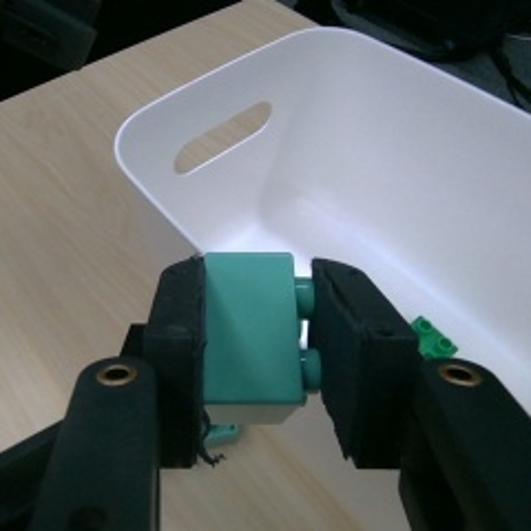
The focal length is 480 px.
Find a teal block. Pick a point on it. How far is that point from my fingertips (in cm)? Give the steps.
Where the fingertips would meet: pixel (253, 293), depth ≈ 11.2 cm
Teal block: pixel (253, 337), depth ≈ 9.5 cm
Forward = object depth - fingertip depth = 9.5 - 11.2 = -1.7 cm
Right of the fingertips ≈ -0.1 cm
Down from the fingertips ≈ 0.8 cm
Total distance = √(forward² + right² + down²) = √((-1.7)² + (-0.1)² + 0.8²) = 1.9 cm
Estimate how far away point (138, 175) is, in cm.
27.8
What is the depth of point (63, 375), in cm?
32.6
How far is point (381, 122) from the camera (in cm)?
31.8
